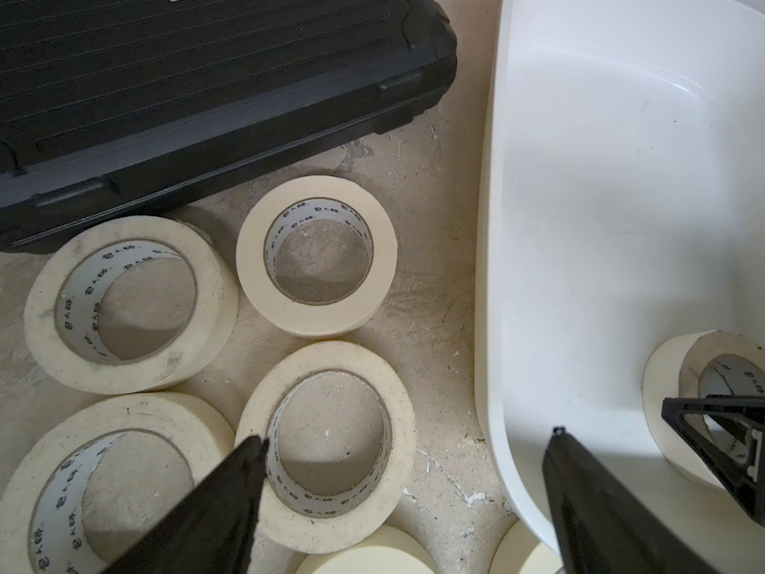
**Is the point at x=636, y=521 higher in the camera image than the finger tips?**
no

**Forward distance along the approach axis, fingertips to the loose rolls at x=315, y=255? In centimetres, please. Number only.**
19.9

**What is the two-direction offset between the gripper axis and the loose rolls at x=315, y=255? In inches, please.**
3.3 left, 1.6 down

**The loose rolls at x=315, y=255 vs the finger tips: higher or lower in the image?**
higher

